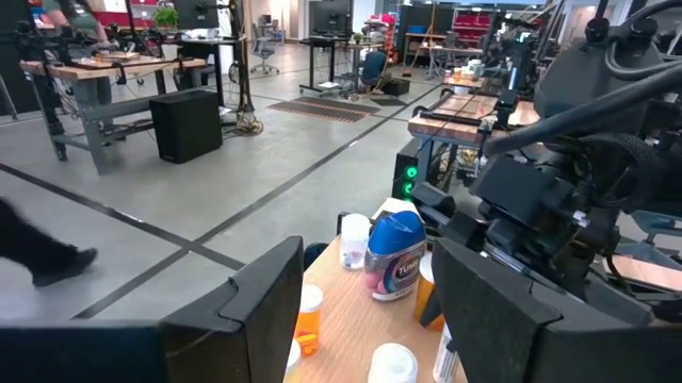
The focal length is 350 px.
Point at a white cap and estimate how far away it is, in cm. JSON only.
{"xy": [394, 360], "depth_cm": 24.1}
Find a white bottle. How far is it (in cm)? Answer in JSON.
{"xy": [356, 225], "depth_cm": 41.1}
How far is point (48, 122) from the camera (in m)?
2.90
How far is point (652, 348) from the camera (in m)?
0.04
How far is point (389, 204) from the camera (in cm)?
86.7
